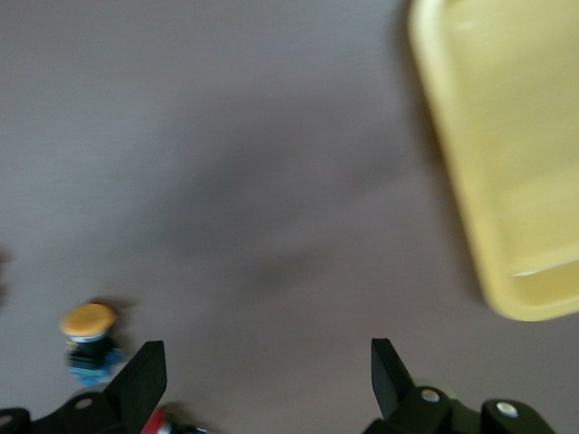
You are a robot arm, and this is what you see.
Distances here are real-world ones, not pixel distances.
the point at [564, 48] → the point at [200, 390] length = 420 millimetres
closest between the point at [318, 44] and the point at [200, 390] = The point at [318, 44]
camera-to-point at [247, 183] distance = 272 millimetres
